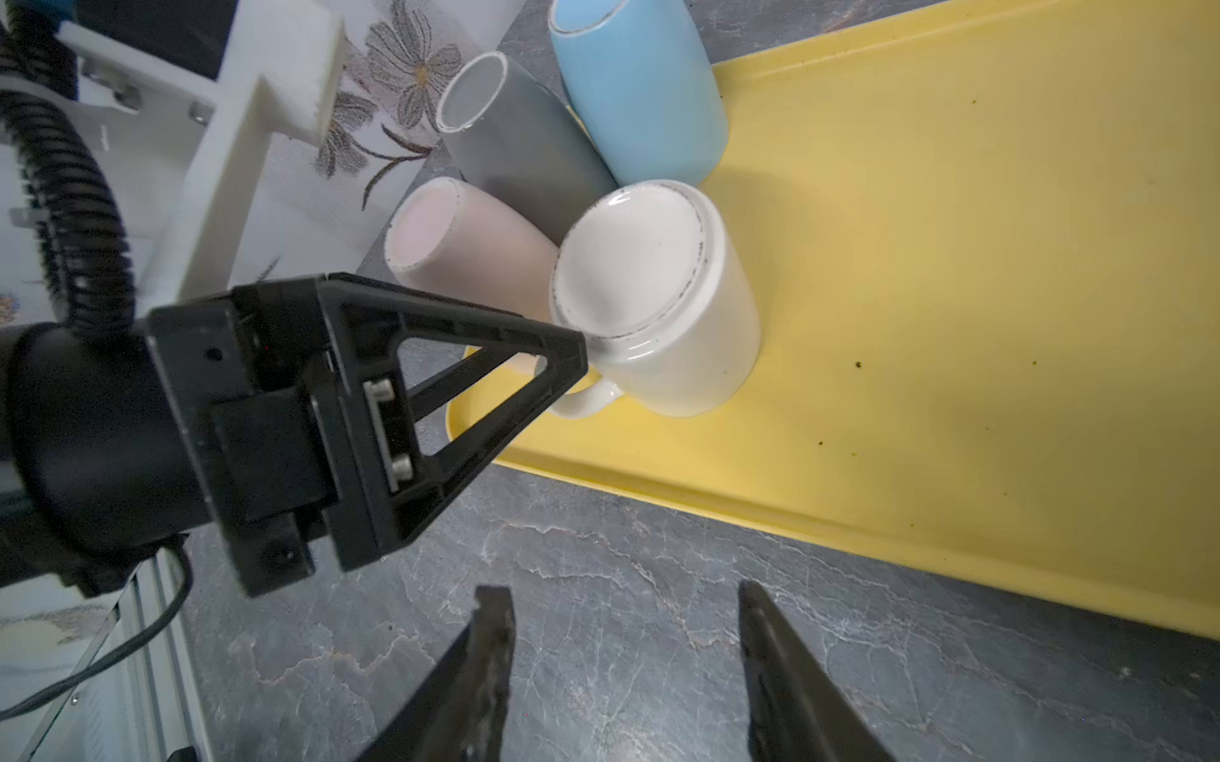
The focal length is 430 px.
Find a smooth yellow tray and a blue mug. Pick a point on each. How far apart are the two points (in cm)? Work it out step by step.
Smooth yellow tray: pixel (963, 186), depth ≈ 20.7 cm
Blue mug: pixel (629, 46), depth ≈ 21.2 cm
Difference in the image plane ≈ 17.4 cm
Depth difference = 21.2 - 20.7 = 0.5 cm
Straight-line distance = sqrt(difference in the image plane^2 + depth difference^2) = sqrt(17.4^2 + 0.5^2) = 17.4 cm
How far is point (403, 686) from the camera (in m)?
0.258
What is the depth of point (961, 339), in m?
0.187
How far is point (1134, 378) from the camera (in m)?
0.159
